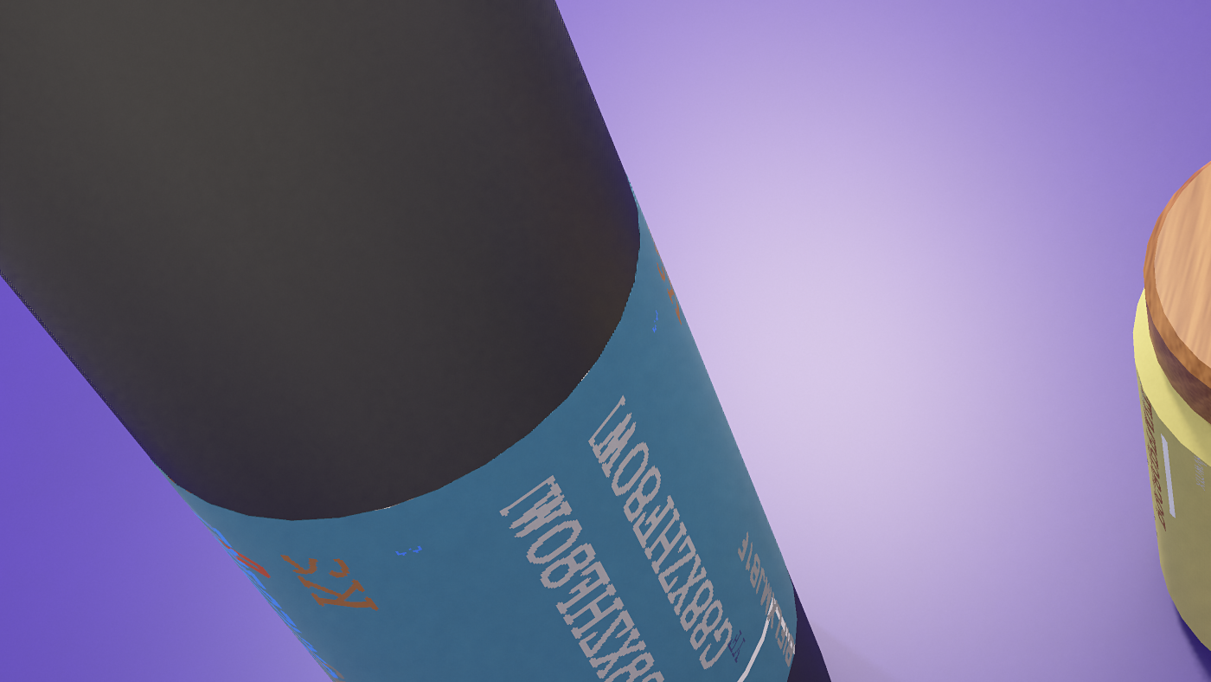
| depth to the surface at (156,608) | 0.475 meters. |
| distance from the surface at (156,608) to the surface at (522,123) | 0.270 meters. |
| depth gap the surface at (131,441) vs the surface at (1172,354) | 0.196 meters. |
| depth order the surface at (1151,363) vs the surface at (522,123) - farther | The surface at (1151,363). |
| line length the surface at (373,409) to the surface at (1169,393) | 0.154 meters. |
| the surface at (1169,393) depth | 0.332 meters. |
